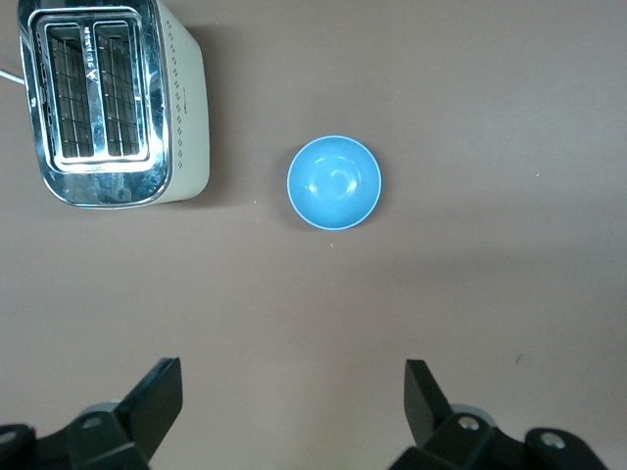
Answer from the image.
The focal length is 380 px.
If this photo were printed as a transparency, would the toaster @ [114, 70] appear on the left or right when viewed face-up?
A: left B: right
A
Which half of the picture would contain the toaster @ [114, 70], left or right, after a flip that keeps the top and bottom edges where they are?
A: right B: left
A
